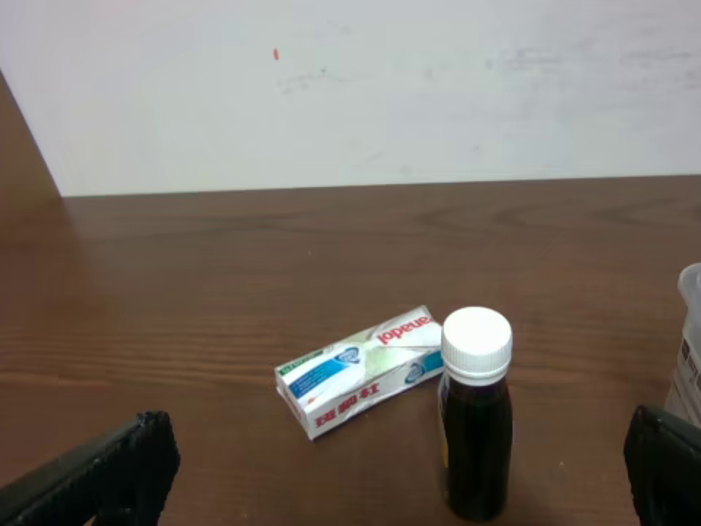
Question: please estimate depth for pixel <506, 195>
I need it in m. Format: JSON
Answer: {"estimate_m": 0.558}

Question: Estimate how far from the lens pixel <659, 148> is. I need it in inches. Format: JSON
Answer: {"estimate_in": 21.2}

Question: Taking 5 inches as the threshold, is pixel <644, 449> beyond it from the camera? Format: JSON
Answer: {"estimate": false}

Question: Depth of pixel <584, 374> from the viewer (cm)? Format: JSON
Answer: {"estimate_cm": 30.7}

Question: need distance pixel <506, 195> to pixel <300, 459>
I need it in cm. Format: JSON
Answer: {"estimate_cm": 40.2}

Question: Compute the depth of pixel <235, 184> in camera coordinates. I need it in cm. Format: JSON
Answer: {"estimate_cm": 66.8}

